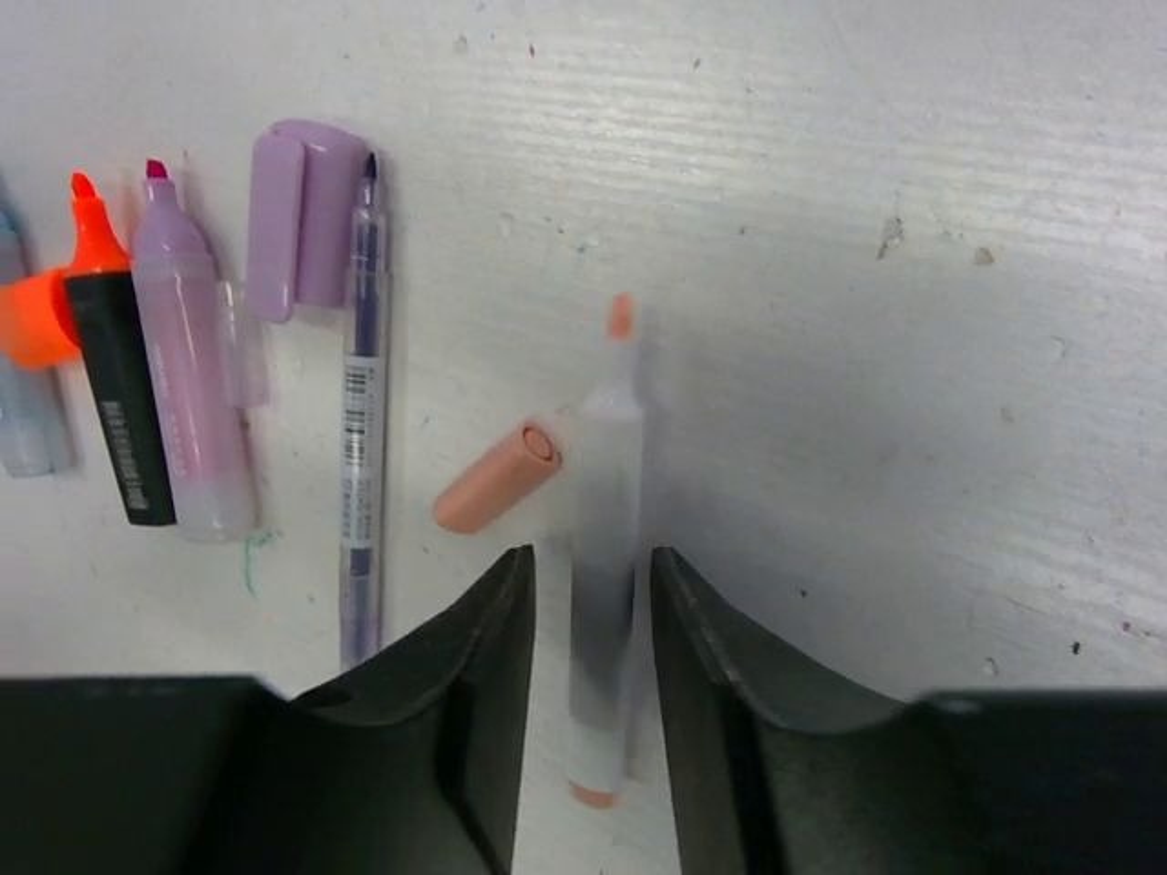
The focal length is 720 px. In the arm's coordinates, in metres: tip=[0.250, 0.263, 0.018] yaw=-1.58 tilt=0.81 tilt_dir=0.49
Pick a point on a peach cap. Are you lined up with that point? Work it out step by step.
Peach cap: at (524, 460)
Spot straight below the gripper: (595, 532)
Offset right in the image ~ -0.019 m
Offset up in the image ~ 0.013 m
Image right, in the arm's axes = (cos(yaw), sin(yaw)) = (cos(-1.58), sin(-1.58)) = (-0.009, -1.000)
Image up, in the arm's axes = (-sin(yaw), cos(yaw)) = (1.000, -0.009)
Move = offset right * image right + offset up * image up = -0.019 * (-0.009, -1.000) + 0.013 * (1.000, -0.009) = (0.013, 0.019) m
New position = tip + move = (0.250, 0.263) + (0.013, 0.019) = (0.263, 0.282) m
Length of the move = sqrt(0.013**2 + 0.019**2) = 0.023 m
Lined up (within 0.02 m)? 0.023 >= 0.02, so no
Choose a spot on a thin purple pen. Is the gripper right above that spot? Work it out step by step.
Thin purple pen: at (361, 482)
Spot straight below the gripper: (595, 532)
Offset right in the image ~ -0.064 m
Offset up in the image ~ 0.004 m
Image right, in the arm's axes = (cos(yaw), sin(yaw)) = (cos(-1.58), sin(-1.58)) = (-0.009, -1.000)
Image up, in the arm's axes = (-sin(yaw), cos(yaw)) = (1.000, -0.009)
Move = offset right * image right + offset up * image up = -0.064 * (-0.009, -1.000) + 0.004 * (1.000, -0.009) = (0.005, 0.064) m
New position = tip + move = (0.250, 0.263) + (0.005, 0.064) = (0.255, 0.327) m
Length of the move = sqrt(0.005**2 + 0.064**2) = 0.064 m
Lined up (within 0.02 m)? 0.064 >= 0.02, so no
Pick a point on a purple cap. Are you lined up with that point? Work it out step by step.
Purple cap: at (305, 163)
Spot straight below the gripper: (595, 532)
Offset right in the image ~ -0.065 m
Offset up in the image ~ 0.077 m
Image right, in the arm's axes = (cos(yaw), sin(yaw)) = (cos(-1.58), sin(-1.58)) = (-0.009, -1.000)
Image up, in the arm's axes = (-sin(yaw), cos(yaw)) = (1.000, -0.009)
Move = offset right * image right + offset up * image up = -0.065 * (-0.009, -1.000) + 0.077 * (1.000, -0.009) = (0.078, 0.064) m
New position = tip + move = (0.250, 0.263) + (0.078, 0.064) = (0.328, 0.327) m
Length of the move = sqrt(0.078**2 + 0.064**2) = 0.101 m
Lined up (within 0.02 m)? 0.101 >= 0.02, so no
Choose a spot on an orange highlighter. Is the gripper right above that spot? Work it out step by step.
Orange highlighter: at (99, 287)
Spot straight below the gripper: (595, 532)
Offset right in the image ~ -0.143 m
Offset up in the image ~ 0.053 m
Image right, in the arm's axes = (cos(yaw), sin(yaw)) = (cos(-1.58), sin(-1.58)) = (-0.009, -1.000)
Image up, in the arm's axes = (-sin(yaw), cos(yaw)) = (1.000, -0.009)
Move = offset right * image right + offset up * image up = -0.143 * (-0.009, -1.000) + 0.053 * (1.000, -0.009) = (0.054, 0.143) m
New position = tip + move = (0.250, 0.263) + (0.054, 0.143) = (0.304, 0.406) m
Length of the move = sqrt(0.054**2 + 0.143**2) = 0.153 m
Lined up (within 0.02 m)? 0.153 >= 0.02, so no
